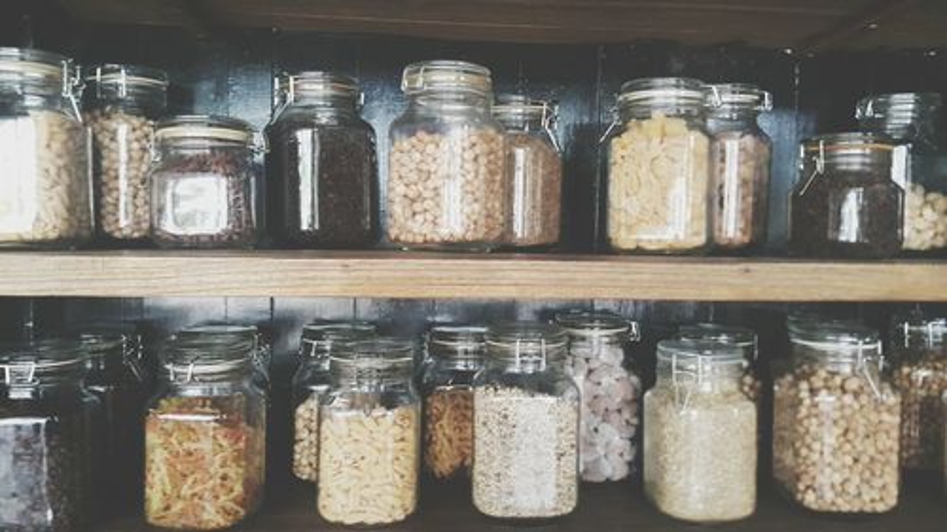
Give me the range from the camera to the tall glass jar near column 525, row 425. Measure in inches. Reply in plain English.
The range from the camera to the tall glass jar near column 525, row 425 is 53.3in.
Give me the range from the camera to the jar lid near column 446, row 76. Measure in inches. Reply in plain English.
The range from the camera to the jar lid near column 446, row 76 is 53.6in.
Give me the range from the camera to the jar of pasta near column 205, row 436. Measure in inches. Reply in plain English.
The range from the camera to the jar of pasta near column 205, row 436 is 52.1in.
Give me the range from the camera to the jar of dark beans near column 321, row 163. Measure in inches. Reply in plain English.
The range from the camera to the jar of dark beans near column 321, row 163 is 55.2in.
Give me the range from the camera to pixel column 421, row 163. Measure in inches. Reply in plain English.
The range from the camera to pixel column 421, row 163 is 52.9in.
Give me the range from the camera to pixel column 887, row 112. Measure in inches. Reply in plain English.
The range from the camera to pixel column 887, row 112 is 60.1in.
